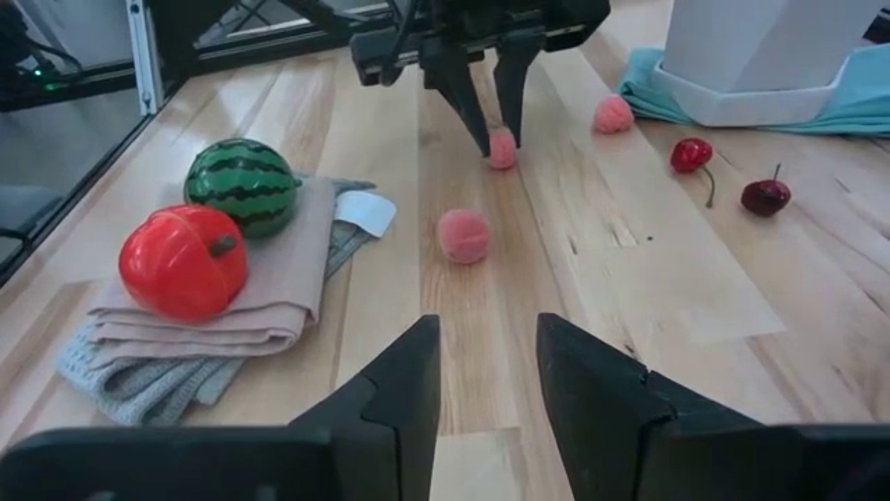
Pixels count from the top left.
the green striped melon left/right of gripper: left
tool tip to the cloth at <854, 116> along axis (millimetres): 220
offset from gripper axis to the cloth at <854, 116> (millimetres): right: 264 and up: 37
fingertips to the green striped melon along approach axis (millimetres): 152
